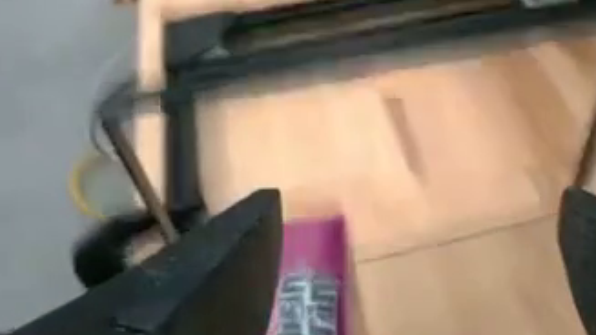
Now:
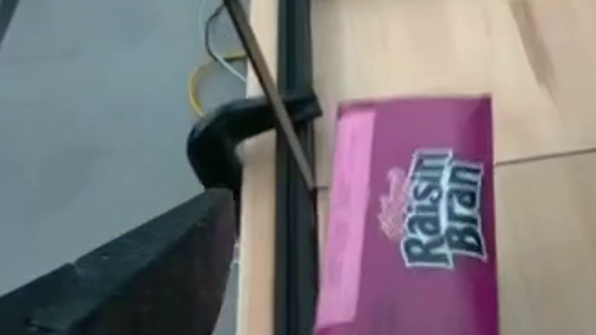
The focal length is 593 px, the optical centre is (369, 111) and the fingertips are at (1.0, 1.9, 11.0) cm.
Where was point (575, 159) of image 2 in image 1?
[438, 248]
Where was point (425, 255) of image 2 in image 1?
out of view
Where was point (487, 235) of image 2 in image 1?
out of view
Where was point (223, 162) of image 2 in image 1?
[109, 269]
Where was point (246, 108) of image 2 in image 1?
[131, 222]
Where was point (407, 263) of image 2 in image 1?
out of view
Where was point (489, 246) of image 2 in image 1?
out of view
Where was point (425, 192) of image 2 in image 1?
[290, 310]
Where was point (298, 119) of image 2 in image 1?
[184, 227]
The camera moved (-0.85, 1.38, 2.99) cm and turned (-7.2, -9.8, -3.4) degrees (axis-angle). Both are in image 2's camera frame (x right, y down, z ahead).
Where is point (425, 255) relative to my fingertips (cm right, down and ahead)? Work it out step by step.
In image 1: out of view, so can't triangulate
Depth by eye ≈ 12.5 cm
Right of the camera = (x − centre x) × depth / focal length = (425 − 369) × 12.5 / 593 = 1.2 cm
Down from the camera = (y − centre y) × depth / focal length = (255 − 111) × 12.5 / 593 = 3.0 cm
From the fingertips = (right, down, depth) − fingertips = (1.2, 3.0, 12.5) − (1.0, 1.9, 11.0) = (0.2, 1.1, 1.5) cm
Between the fingers? maybe
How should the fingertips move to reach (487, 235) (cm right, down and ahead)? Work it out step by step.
In image 1: out of view, so can't triangulate
Depth by eye ≈ 13.0 cm
Right of the camera = (x − centre x) × depth / focal length = (487 − 369) × 13.0 / 593 = 2.6 cm
Down from the camera = (y − centre y) × depth / focal length = (235 − 111) × 13.0 / 593 = 2.7 cm
From the fingertips = (right, down, depth) − fingertips = (2.6, 2.7, 13.0) − (1.0, 1.9, 11.0) = (1.6, 0.8, 2.0) cm
Between the fingers? no
